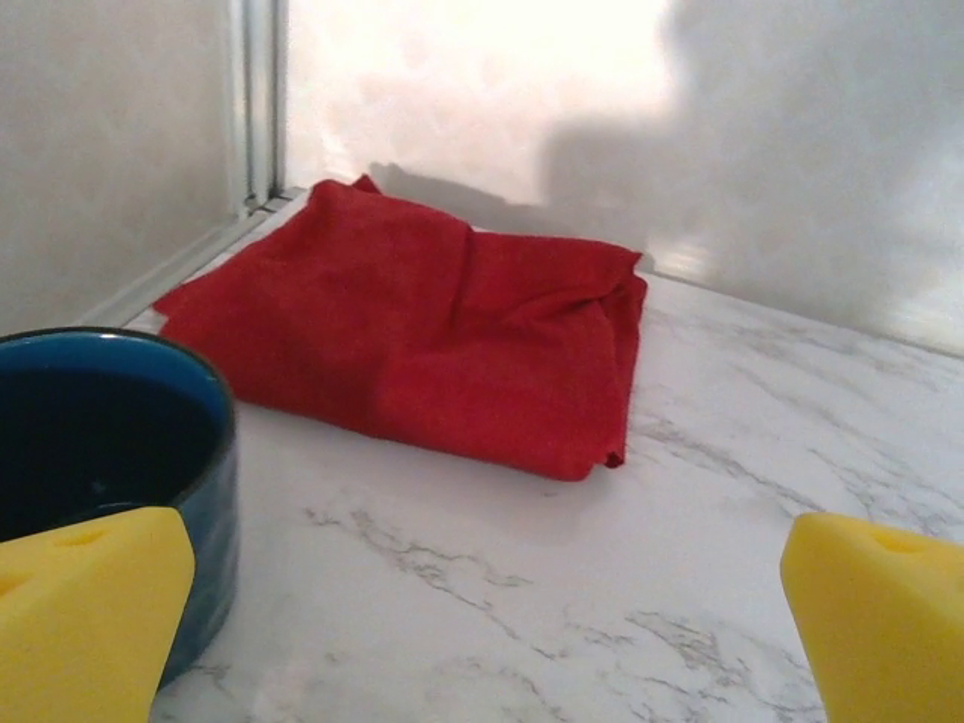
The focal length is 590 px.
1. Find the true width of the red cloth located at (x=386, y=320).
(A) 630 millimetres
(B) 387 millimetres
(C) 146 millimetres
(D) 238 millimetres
D
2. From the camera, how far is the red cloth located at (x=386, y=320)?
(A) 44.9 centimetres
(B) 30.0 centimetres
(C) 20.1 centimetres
B
